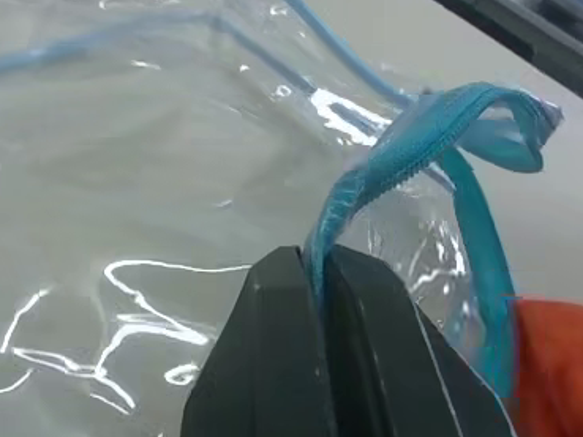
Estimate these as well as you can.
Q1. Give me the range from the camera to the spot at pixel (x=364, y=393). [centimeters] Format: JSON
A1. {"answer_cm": 6.6}

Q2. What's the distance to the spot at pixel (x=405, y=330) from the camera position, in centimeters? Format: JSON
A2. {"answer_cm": 7.1}

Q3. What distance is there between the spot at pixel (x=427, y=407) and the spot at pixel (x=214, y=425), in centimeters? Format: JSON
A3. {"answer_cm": 2.2}

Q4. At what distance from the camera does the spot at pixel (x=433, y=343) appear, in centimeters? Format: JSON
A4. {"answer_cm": 6.9}

